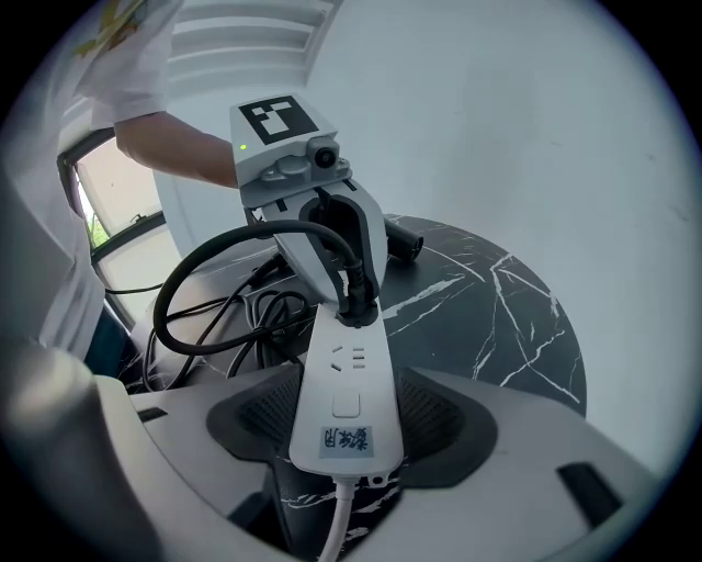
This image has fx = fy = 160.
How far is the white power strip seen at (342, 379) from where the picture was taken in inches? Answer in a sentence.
The white power strip seen at (342, 379) lies at roughly 3.4 inches from the camera.
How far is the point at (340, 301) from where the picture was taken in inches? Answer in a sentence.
The point at (340, 301) lies at roughly 4.3 inches from the camera.
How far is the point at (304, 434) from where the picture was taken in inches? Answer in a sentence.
The point at (304, 434) lies at roughly 2.4 inches from the camera.
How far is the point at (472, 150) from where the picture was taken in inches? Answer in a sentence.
The point at (472, 150) lies at roughly 12.8 inches from the camera.
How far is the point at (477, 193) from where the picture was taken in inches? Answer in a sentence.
The point at (477, 193) lies at roughly 14.5 inches from the camera.
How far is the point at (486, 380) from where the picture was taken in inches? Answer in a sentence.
The point at (486, 380) lies at roughly 3.8 inches from the camera.
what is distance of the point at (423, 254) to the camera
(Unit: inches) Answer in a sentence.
Along the camera's viewing axis, the point at (423, 254) is 11.3 inches out.
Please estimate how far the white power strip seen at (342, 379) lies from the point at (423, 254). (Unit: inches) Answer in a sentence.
Going straight from the white power strip seen at (342, 379) to the point at (423, 254) covers 10.6 inches.
